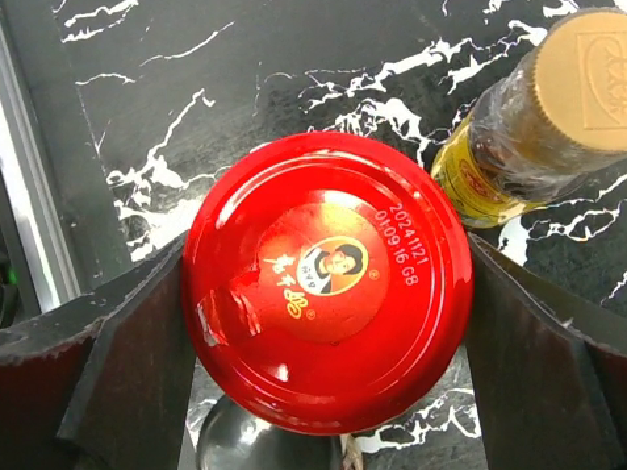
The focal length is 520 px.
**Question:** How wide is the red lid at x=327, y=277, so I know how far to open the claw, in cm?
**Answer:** 6.3 centimeters

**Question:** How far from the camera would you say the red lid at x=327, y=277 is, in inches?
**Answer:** 4.3 inches

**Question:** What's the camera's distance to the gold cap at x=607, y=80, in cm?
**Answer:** 9.6 centimeters

